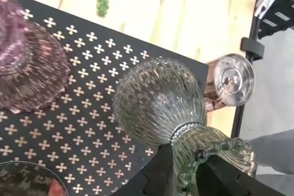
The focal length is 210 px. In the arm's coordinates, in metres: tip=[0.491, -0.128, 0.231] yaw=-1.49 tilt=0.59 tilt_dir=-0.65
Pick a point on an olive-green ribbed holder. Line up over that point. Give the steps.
Olive-green ribbed holder: pixel (158, 98)
Going straight down, the gripper lands at: (134, 148)
Error right in the image ~ -0.009 m, after correcting for the viewing angle (in raw pixels, the point is right of the landing spot)
Error up in the image ~ 0.032 m
Image right, in the arm's axes = (cos(yaw), sin(yaw)) = (cos(-1.49), sin(-1.49)) = (0.081, -0.997)
Image up, in the arm's axes = (-sin(yaw), cos(yaw)) = (0.997, 0.081)
Move = error right * image right + error up * image up = -0.009 * (0.081, -0.997) + 0.032 * (0.997, 0.081) = (0.031, 0.012) m
New position = tip + move = (0.491, -0.128) + (0.031, 0.012) = (0.522, -0.116) m
Distance to move = sqrt(0.031**2 + 0.012**2) = 0.033 m
Lined up before the move (within 0.02 m)? 0.033 >= 0.02, so no
